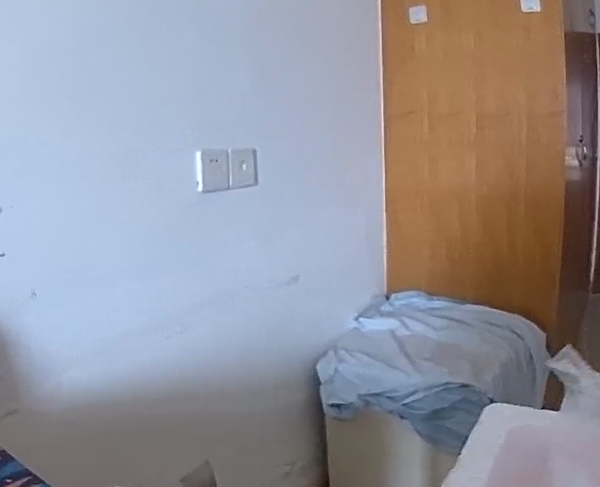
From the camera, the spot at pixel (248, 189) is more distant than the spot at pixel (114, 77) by thirty-two centimetres.
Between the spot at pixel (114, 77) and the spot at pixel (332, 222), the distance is seventy-nine centimetres.
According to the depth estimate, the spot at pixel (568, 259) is one hundred sixty-one centimetres from the camera.
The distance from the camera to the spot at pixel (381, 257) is one hundred seventy-three centimetres.
